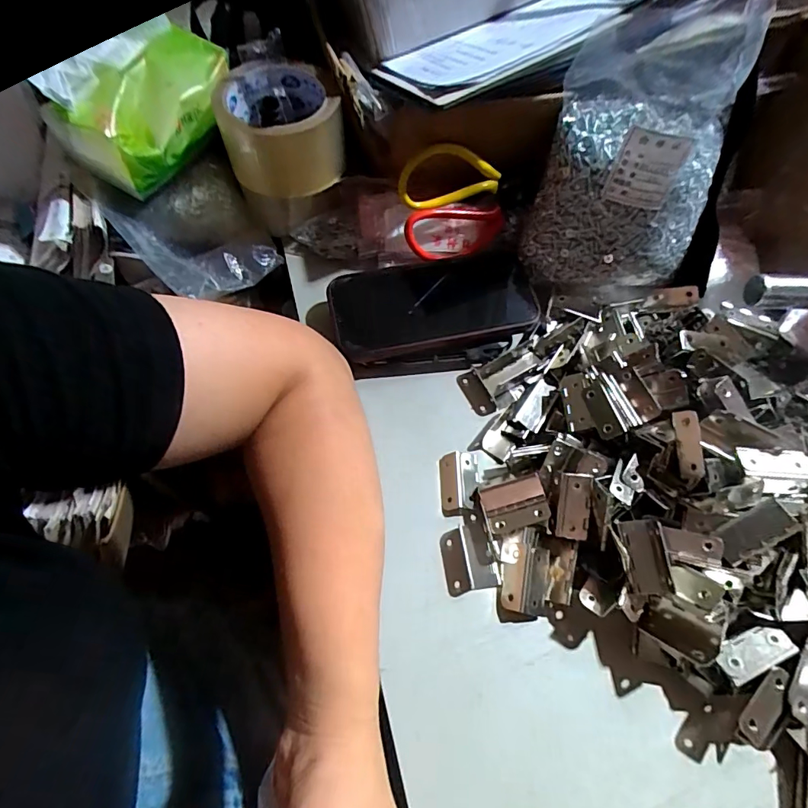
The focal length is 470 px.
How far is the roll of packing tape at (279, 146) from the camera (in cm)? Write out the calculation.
Opposite edges: (278, 62), (279, 199)
Physical size: about 11.1 cm
Size in pixels = sqrt((279 - 278)^2 + (199 - 62)^2) = 137 px
Depth = focal length * physical size / size in pixels = 470 * 11.1 / 137 = 38.1 cm
